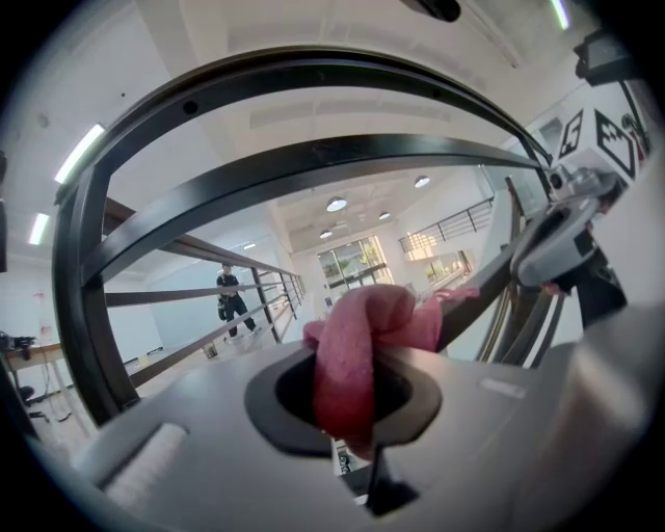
Estimate the camera's range to the spot at pixel (214, 170). Give it in mm.
91 millimetres
how far is the spot at pixel (214, 170) from the spot at pixel (191, 217) in real life
Give it in mm.
40 millimetres
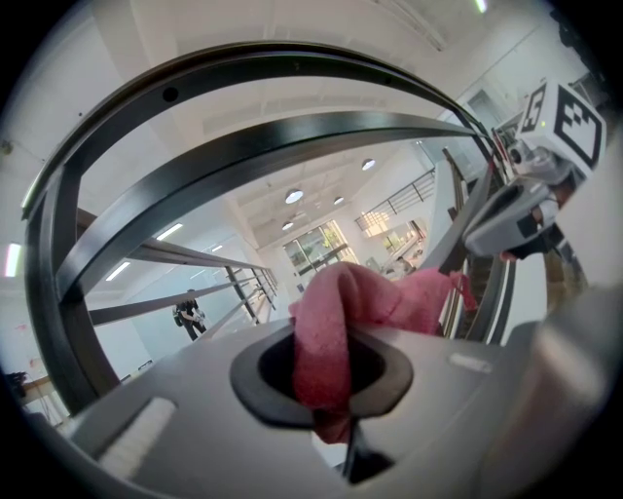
Estimate the camera's range to the spot at pixel (439, 189). Give it in mm.
2604 millimetres
how far is the spot at pixel (188, 179) from the spot at pixel (241, 133) in real life
Give it in mm.
51 millimetres
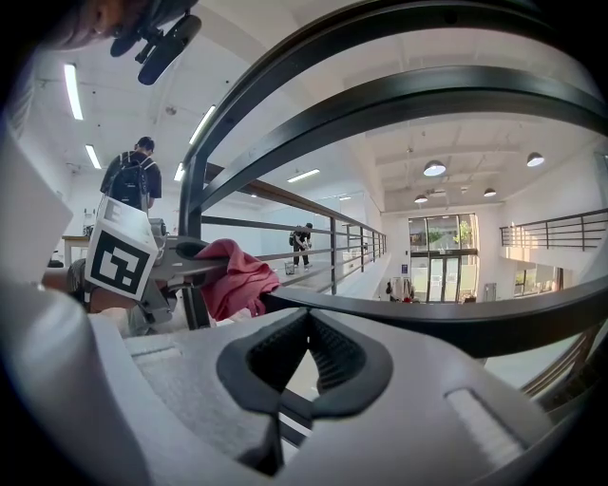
Estimate the camera's range to the spot at pixel (185, 220). Give it in mm.
335 millimetres
how far is the spot at pixel (197, 309) from the spot at pixel (266, 184) in real life
Give it in mm.
647 millimetres
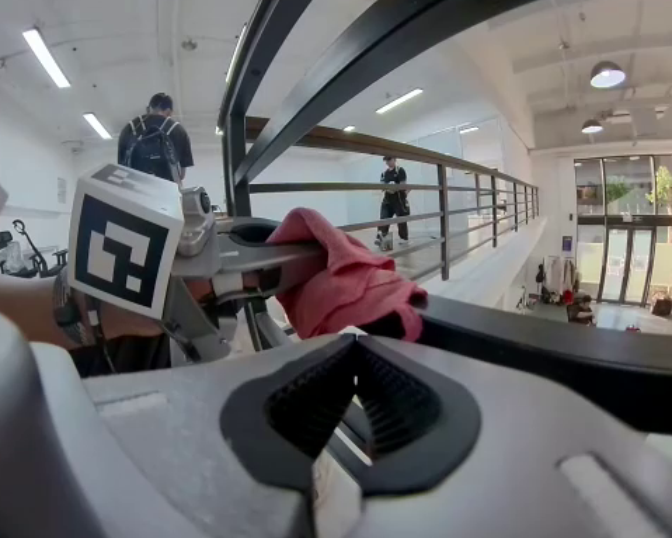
Estimate the camera's range to the spot at pixel (366, 61). Give it in mm.
90 millimetres
how far is the spot at pixel (445, 193) from the spot at pixel (444, 254) in real life
Give it in mm.
414 millimetres
